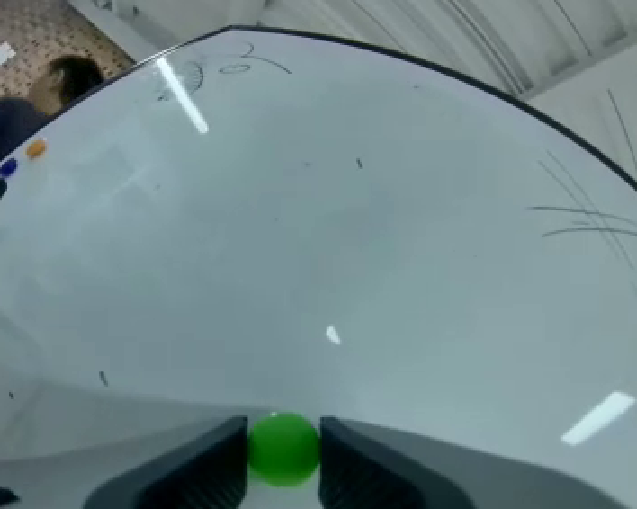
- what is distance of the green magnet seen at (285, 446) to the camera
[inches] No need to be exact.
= 4
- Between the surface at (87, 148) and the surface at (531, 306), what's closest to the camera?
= surface at (531, 306)
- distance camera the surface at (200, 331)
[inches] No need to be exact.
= 5
